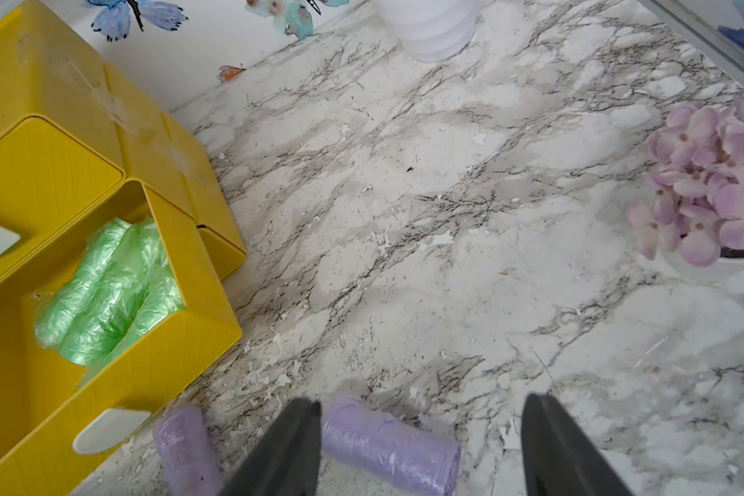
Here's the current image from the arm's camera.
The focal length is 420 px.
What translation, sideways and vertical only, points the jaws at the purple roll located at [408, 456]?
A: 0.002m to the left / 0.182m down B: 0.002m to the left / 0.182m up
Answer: A: 0.002m to the left / 0.182m down
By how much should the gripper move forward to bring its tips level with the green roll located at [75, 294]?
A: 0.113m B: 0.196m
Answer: B: 0.196m
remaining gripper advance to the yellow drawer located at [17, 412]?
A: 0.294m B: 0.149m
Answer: B: 0.149m
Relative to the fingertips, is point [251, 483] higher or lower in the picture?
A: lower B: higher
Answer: A: lower
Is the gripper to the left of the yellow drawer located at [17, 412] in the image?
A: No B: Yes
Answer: A: No
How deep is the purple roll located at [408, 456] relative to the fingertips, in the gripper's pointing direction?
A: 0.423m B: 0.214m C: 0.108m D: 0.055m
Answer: C: 0.108m
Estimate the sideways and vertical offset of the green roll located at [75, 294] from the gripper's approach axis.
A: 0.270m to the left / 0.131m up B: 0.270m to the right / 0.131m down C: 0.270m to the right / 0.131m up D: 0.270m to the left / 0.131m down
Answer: D: 0.270m to the left / 0.131m down
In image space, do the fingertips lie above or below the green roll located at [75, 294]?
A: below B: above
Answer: A: below
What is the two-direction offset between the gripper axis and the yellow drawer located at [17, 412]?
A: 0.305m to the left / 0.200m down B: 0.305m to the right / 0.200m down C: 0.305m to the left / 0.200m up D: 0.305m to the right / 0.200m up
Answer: A: 0.305m to the left / 0.200m down
